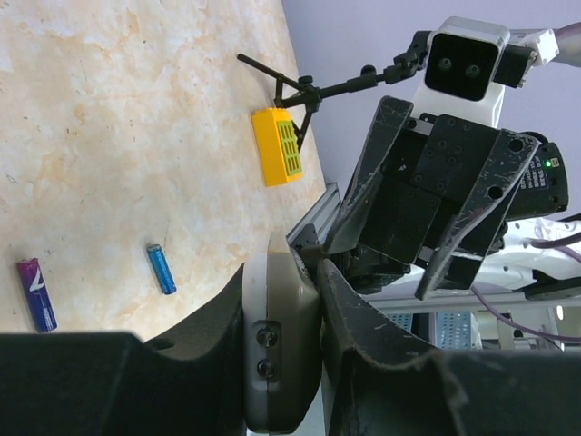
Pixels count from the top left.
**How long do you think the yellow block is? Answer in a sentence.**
The actual length of the yellow block is close to 10cm.

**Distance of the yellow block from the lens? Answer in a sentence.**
The camera sees the yellow block at a depth of 51cm.

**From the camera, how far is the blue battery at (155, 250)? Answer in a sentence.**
Looking through the camera, the blue battery at (155, 250) is about 31cm away.

